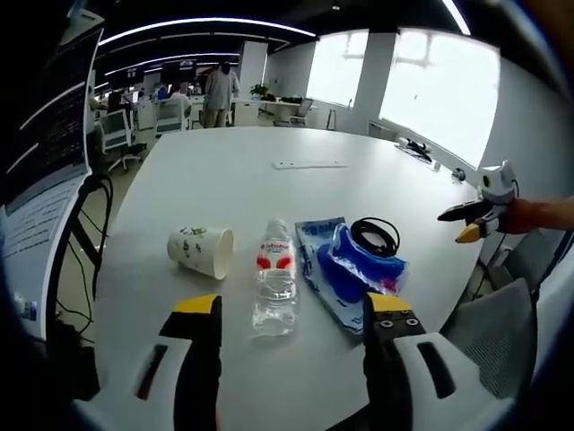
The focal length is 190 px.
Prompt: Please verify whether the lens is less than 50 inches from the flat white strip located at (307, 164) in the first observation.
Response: yes

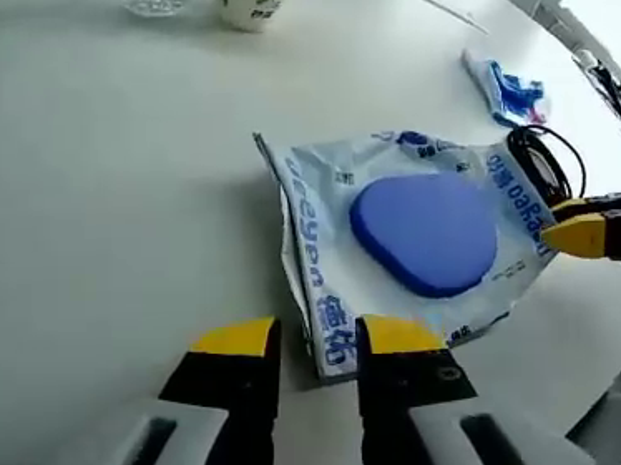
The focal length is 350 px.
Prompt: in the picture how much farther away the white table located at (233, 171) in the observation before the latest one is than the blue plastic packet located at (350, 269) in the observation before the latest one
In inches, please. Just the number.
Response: 10.1

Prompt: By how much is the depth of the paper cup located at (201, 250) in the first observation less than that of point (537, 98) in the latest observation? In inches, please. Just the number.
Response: 5.9

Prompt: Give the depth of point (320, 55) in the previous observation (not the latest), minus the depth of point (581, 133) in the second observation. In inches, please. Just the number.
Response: 111.5

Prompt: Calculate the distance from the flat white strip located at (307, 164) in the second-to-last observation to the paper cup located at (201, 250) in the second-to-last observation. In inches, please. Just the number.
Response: 19.2

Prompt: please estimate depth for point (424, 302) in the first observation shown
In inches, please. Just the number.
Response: 9.7

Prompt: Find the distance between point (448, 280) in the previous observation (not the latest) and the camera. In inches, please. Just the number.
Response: 11.3

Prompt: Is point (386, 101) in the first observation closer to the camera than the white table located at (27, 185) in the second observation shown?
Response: no

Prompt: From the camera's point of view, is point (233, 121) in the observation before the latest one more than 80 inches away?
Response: yes

